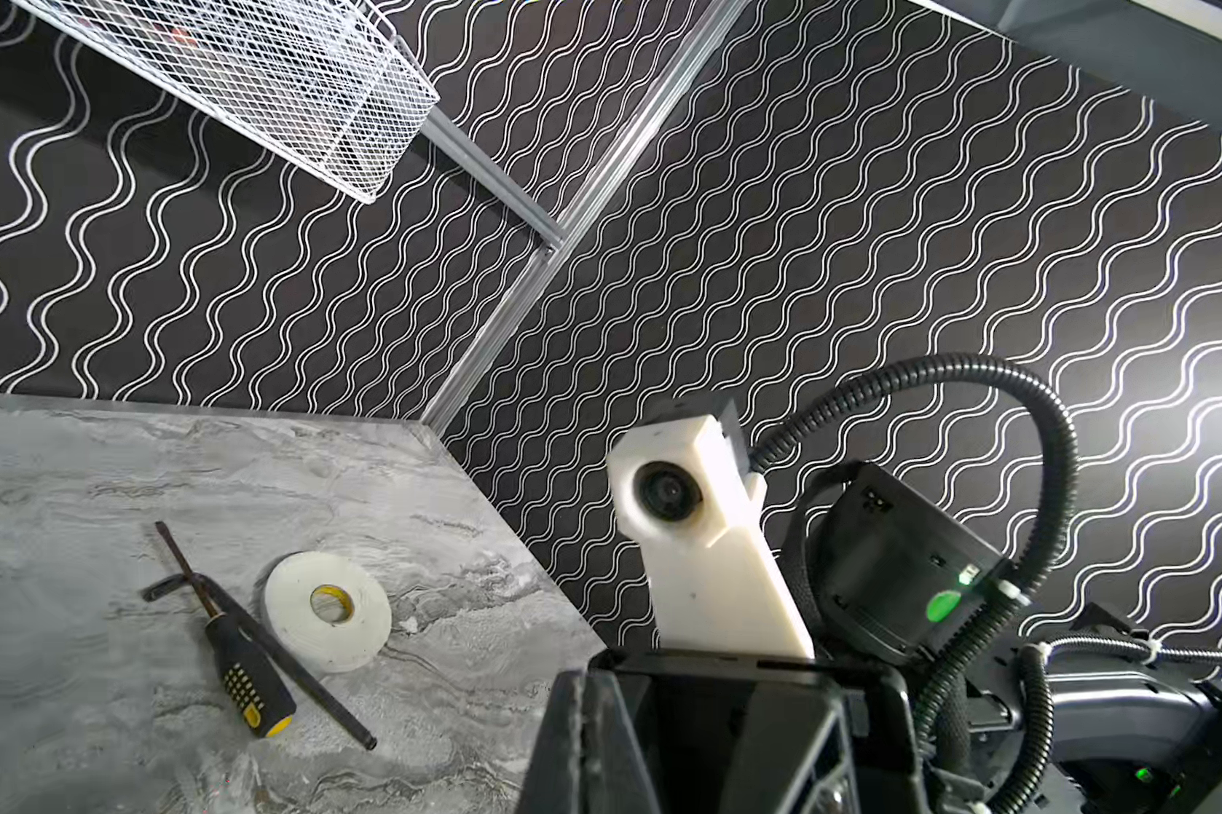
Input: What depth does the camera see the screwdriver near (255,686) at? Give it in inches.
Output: About 13.7 in from the camera.
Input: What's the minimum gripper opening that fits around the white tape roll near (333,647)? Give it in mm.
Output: Approximately 119 mm.
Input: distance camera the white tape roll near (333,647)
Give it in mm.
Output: 427 mm or so.
